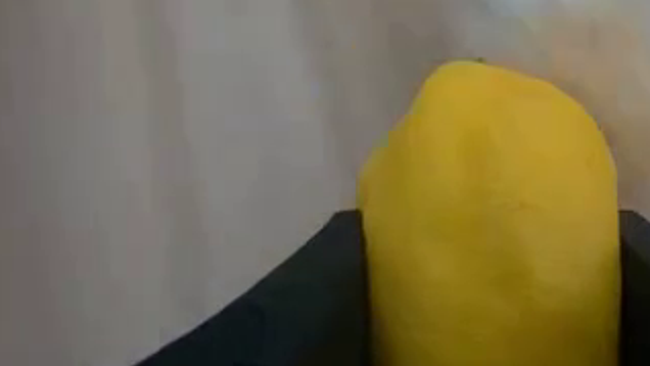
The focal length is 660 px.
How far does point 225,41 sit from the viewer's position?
0.528 ft

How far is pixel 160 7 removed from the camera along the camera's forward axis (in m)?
0.165

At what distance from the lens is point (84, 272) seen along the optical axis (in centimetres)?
14.5

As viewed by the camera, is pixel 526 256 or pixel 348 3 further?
pixel 348 3

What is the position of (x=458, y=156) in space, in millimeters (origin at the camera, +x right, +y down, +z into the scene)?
(18, -4, 90)

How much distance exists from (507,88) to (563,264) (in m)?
0.027

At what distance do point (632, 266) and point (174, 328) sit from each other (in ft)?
0.299

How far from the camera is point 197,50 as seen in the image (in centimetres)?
16.0

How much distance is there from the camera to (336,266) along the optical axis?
86mm

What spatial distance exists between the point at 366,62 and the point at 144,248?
0.209 ft

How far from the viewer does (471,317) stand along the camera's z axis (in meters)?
0.085

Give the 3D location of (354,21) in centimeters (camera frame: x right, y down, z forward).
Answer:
(0.7, -4.0, 16.1)

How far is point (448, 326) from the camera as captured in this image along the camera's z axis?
0.085m

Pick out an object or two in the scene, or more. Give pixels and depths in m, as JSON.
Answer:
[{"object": "yellow fruit", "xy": [487, 264], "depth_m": 0.085}]

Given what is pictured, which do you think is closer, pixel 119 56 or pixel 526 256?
pixel 526 256

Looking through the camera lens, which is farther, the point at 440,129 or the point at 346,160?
the point at 346,160

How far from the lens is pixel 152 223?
148 mm

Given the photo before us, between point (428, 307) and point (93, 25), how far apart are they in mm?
116
